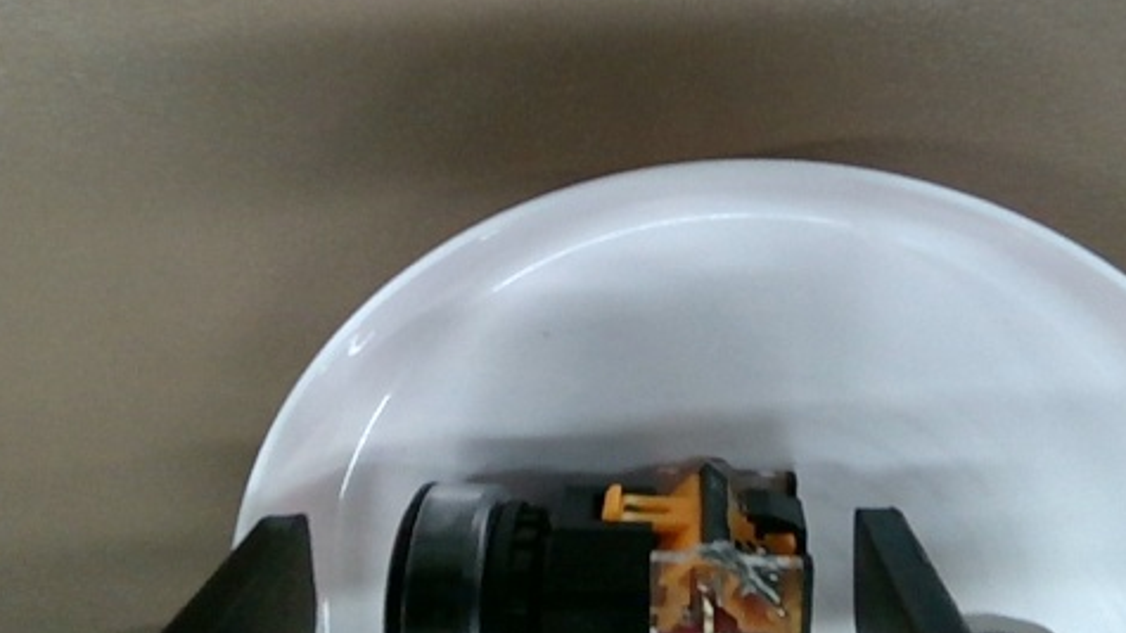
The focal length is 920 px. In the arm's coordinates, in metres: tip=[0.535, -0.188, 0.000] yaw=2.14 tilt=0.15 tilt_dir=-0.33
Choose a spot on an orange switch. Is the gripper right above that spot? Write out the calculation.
Orange switch: pixel (603, 610)
Spot straight below the gripper: (582, 527)
Gap right in the image ~ 0.007 m
Gap up in the image ~ -0.001 m
Image right, in the arm's axes = (cos(yaw), sin(yaw)) = (cos(2.14), sin(2.14)) = (-0.539, 0.842)
Image up, in the arm's axes = (-sin(yaw), cos(yaw)) = (-0.842, -0.539)
Move = gap right * image right + gap up * image up = 0.007 * (-0.539, 0.842) + (-0.001) * (-0.842, -0.539) = (-0.003, 0.006) m
Target = tip + move = (0.535, -0.188) + (-0.003, 0.006) = (0.532, -0.182) m
Distance to move = sqrt((-0.003)**2 + 0.006**2) = 0.007 m
Lined up (within 0.02 m)? 0.007 < 0.02, so yes
